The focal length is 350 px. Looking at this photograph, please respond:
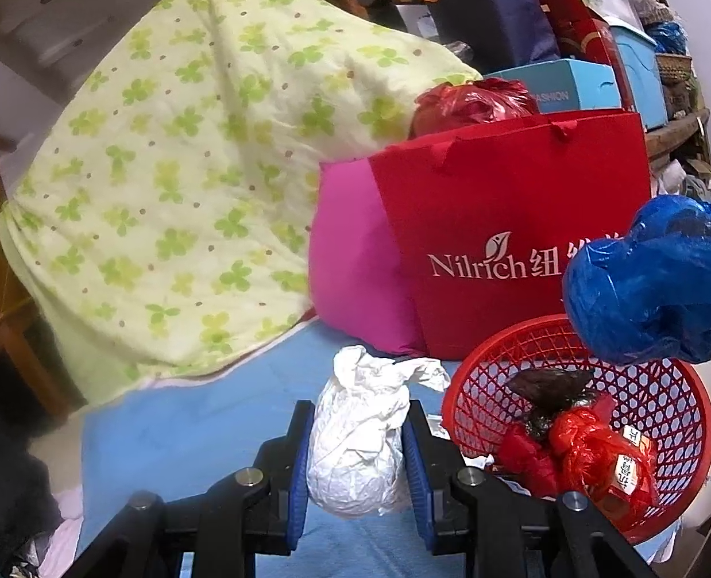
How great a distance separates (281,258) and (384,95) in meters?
0.554

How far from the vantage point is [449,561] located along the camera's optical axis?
0.819ft

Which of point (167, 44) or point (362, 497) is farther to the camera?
point (167, 44)

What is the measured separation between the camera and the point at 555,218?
31.9 cm

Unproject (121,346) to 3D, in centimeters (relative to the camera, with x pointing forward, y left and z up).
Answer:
(88.8, 70.9, -15.8)

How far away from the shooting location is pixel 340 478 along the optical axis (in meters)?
0.093

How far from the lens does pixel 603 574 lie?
4.1 cm

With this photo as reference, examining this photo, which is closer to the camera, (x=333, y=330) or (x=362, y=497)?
(x=362, y=497)

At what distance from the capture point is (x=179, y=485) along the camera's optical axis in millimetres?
464

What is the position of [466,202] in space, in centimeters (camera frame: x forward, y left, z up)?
(35.5, -11.7, 9.3)

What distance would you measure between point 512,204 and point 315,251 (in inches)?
18.06

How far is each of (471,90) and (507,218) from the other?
0.897 feet

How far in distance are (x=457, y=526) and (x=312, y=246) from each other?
0.699 meters

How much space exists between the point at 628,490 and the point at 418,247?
1.159 feet

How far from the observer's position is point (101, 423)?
0.603 m

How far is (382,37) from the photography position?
0.669m

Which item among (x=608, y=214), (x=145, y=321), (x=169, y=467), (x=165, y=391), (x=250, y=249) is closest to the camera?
(x=608, y=214)

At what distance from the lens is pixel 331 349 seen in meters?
0.704

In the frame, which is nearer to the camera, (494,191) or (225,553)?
(225,553)

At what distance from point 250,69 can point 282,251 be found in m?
0.536

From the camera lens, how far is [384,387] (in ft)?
0.394

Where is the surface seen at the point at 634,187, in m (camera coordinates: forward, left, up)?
(0.277, -0.295, 0.117)

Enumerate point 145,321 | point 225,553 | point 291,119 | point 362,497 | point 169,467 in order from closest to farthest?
point 225,553 < point 362,497 < point 169,467 < point 291,119 < point 145,321
